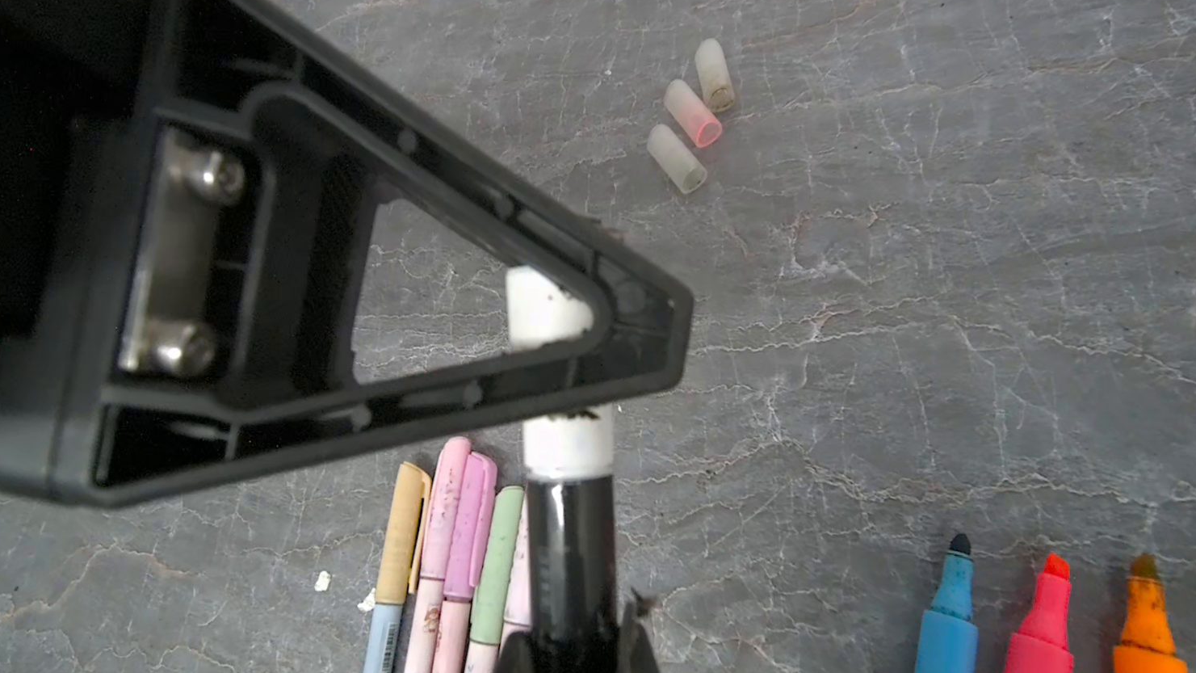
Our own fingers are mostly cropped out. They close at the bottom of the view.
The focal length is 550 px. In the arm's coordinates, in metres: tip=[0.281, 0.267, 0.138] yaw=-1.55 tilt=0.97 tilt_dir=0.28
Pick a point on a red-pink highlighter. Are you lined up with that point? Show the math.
Red-pink highlighter: pixel (1040, 665)
Spot straight below the gripper: (569, 669)
Offset right in the picture: about 0.104 m
Offset up in the picture: about 0.000 m
Picture right, in the arm's axes = (cos(yaw), sin(yaw)) = (cos(-1.55), sin(-1.55)) = (0.021, -1.000)
Picture up, in the arm's axes = (-sin(yaw), cos(yaw)) = (1.000, 0.021)
Move = offset right * picture right + offset up * picture up = 0.104 * (0.021, -1.000) + 0.000 * (1.000, 0.021) = (0.002, -0.104) m
Goal = tip + move = (0.281, 0.267) + (0.002, -0.104) = (0.283, 0.163) m
Distance to move = sqrt(0.002^2 + (-0.104)^2) = 0.104 m
Lined up (within 0.02 m)? 0.104 >= 0.02, so no
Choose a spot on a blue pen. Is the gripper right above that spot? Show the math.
Blue pen: pixel (949, 635)
Spot straight below the gripper: (569, 669)
Offset right in the picture: about 0.082 m
Offset up in the picture: about 0.007 m
Picture right, in the arm's axes = (cos(yaw), sin(yaw)) = (cos(-1.55), sin(-1.55)) = (0.021, -1.000)
Picture up, in the arm's axes = (-sin(yaw), cos(yaw)) = (1.000, 0.021)
Move = offset right * picture right + offset up * picture up = 0.082 * (0.021, -1.000) + 0.007 * (1.000, 0.021) = (0.009, -0.082) m
Goal = tip + move = (0.281, 0.267) + (0.009, -0.082) = (0.290, 0.185) m
Distance to move = sqrt(0.009^2 + (-0.082)^2) = 0.082 m
Lined up (within 0.02 m)? 0.082 >= 0.02, so no
